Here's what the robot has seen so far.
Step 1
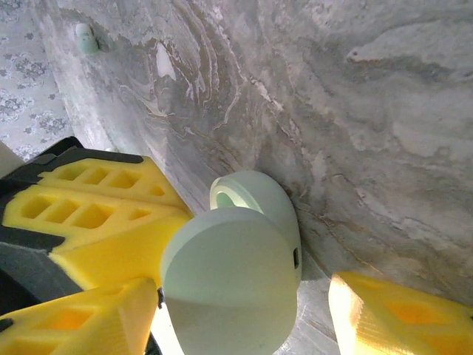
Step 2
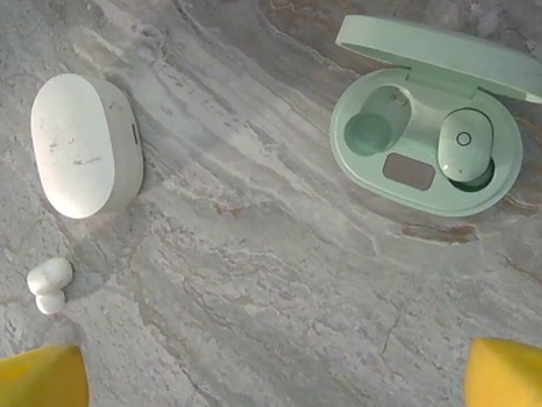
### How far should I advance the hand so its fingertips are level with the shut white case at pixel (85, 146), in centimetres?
~12.2 centimeters

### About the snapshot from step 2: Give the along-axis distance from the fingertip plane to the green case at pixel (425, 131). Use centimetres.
~8.4 centimeters

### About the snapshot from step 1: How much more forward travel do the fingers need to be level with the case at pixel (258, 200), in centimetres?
~1.5 centimeters

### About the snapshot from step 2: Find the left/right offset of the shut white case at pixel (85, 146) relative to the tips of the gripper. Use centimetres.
left: 7.3 centimeters

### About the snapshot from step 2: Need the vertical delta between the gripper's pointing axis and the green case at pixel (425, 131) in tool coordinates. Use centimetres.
up: 1.1 centimeters

